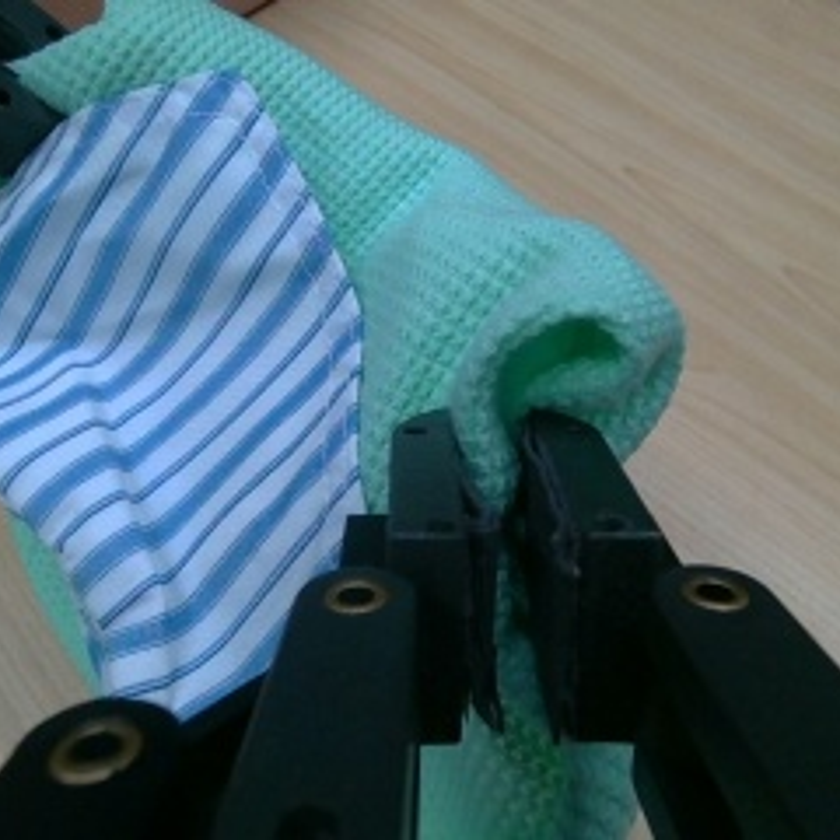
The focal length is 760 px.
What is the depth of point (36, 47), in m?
0.15
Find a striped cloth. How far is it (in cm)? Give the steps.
Location: (110, 344)
Opposite edges: (21, 517), (332, 244)
Apparent span = sqrt((332 - 21)^2 + (517 - 244)^2) = 414 px
Physical span: about 6.7 cm
Depth = focal length * physical span / apparent span = 760 * 6.7 / 414 = 12.3 cm
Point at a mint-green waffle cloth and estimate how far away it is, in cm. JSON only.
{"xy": [523, 323], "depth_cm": 9.3}
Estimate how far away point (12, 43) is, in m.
0.15
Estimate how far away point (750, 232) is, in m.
0.30
